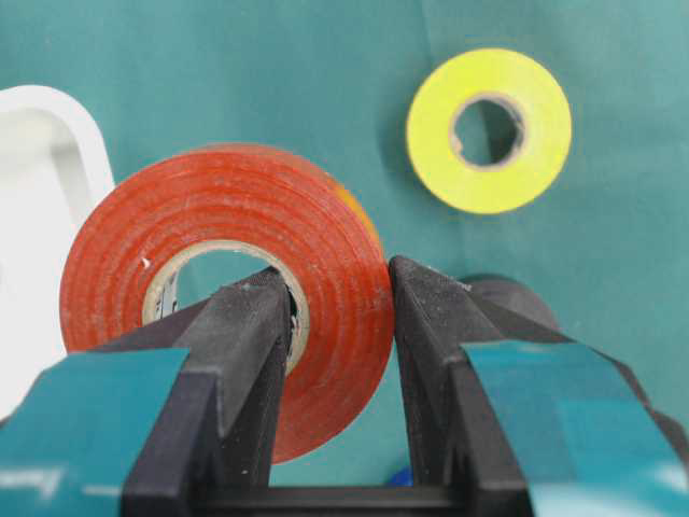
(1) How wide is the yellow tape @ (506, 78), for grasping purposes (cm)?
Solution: I'd estimate 7.5 centimetres.
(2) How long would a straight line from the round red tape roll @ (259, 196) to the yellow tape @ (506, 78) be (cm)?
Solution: About 21.4 centimetres, straight-line.
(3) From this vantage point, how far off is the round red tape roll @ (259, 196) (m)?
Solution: About 0.134 metres from the camera.
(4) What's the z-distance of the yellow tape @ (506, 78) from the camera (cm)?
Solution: 31.4 centimetres, roughly.
